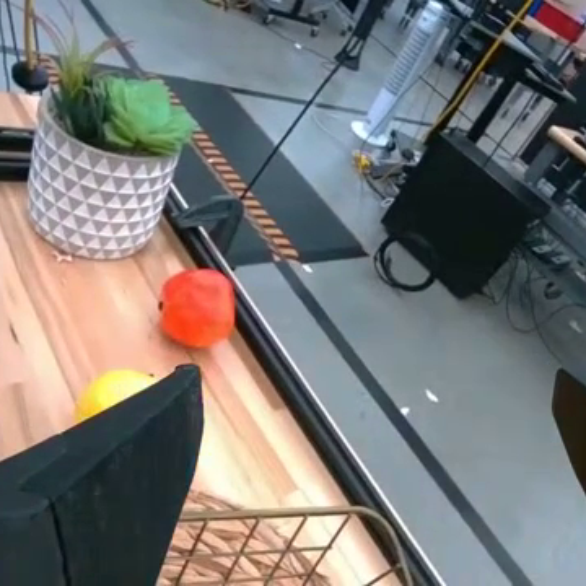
1. If the robot's rightward approach in the camera view was meant to end in line with the yellow lemon, which error did it make, overshot or stopped short?
Overshot
2. If the photo were flipped vertically, which side would the yellow lemon be on, right or left?
Left
3. From the point of view of a person staring straight into this camera, is the green plant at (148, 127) toward their left or right?
Right
